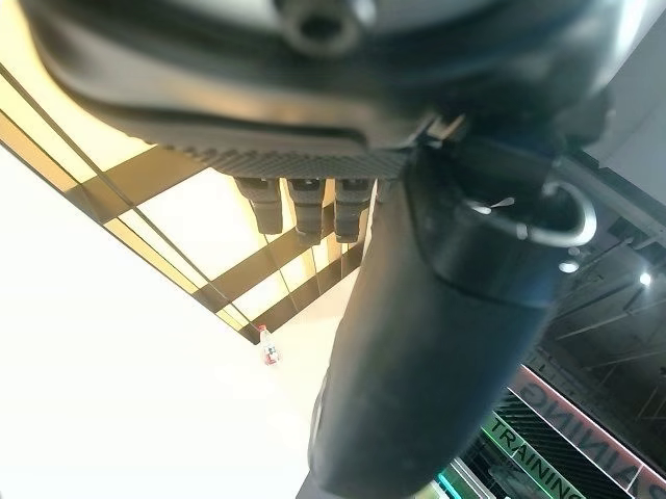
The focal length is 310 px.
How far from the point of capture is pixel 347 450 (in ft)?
0.272

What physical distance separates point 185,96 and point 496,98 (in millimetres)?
48

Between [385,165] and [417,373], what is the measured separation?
0.140 ft

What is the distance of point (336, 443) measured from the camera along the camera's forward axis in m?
0.085

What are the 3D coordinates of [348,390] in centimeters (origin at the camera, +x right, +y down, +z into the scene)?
(0.0, 2.9, 7.4)

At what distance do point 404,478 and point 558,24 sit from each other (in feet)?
0.321

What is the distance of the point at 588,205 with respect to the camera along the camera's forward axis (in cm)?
5.7

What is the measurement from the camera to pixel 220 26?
4.1 cm

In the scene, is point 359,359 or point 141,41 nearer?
point 141,41

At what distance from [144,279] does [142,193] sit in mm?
229

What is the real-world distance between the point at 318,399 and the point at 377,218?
6.2 centimetres

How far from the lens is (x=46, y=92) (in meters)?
0.484

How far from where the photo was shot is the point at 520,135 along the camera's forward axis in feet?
0.174

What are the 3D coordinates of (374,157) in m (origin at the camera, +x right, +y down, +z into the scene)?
(0.006, -0.021, 0.064)

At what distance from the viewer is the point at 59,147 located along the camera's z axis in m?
0.554

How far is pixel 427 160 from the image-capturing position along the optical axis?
0.179 ft

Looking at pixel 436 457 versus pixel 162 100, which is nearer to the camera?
pixel 162 100

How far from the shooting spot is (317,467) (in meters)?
0.098

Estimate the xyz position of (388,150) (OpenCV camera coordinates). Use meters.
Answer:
(0.008, -0.022, 0.061)

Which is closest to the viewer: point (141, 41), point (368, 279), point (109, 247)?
point (141, 41)

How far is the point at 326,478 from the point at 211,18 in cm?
11.2

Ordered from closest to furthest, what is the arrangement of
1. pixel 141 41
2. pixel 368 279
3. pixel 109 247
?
pixel 141 41 < pixel 368 279 < pixel 109 247
